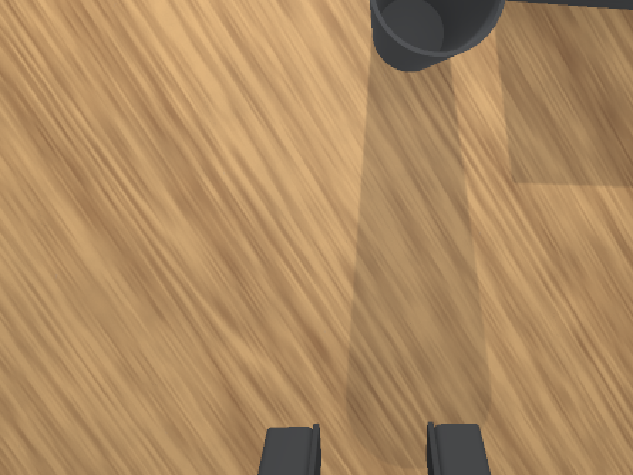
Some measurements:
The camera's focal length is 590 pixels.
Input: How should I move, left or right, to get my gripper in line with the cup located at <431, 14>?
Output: right
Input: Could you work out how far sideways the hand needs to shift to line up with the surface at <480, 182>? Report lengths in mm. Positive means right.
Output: 93
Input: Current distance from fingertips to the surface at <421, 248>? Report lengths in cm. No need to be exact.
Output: 36
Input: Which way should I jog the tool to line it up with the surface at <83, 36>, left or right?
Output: left
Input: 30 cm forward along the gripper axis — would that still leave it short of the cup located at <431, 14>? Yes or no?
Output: yes
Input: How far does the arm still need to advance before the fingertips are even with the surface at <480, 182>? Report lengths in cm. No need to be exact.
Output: 36
